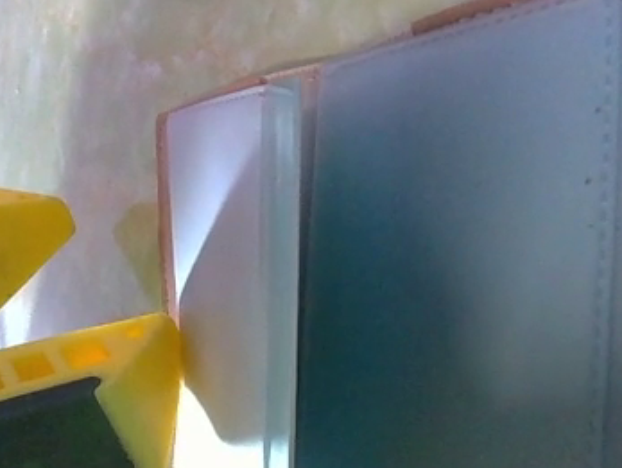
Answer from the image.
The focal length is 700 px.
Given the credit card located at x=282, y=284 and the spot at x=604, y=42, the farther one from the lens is the credit card located at x=282, y=284.
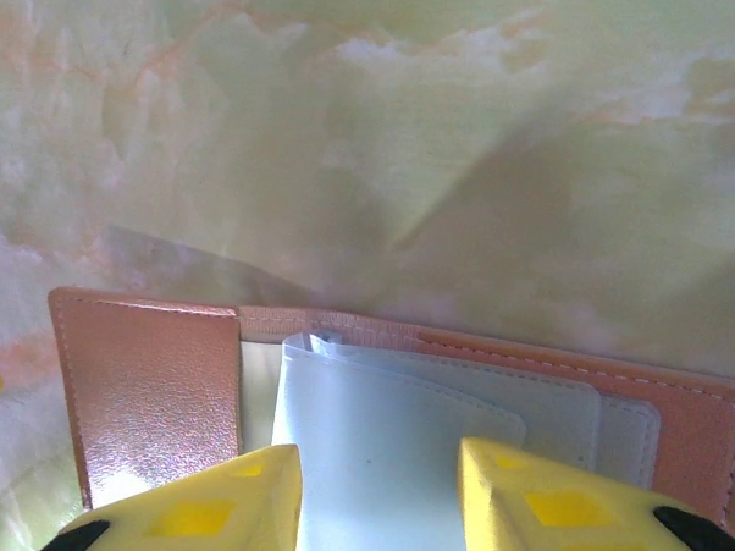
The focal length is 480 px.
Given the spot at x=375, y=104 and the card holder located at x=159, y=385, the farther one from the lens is the card holder located at x=159, y=385.
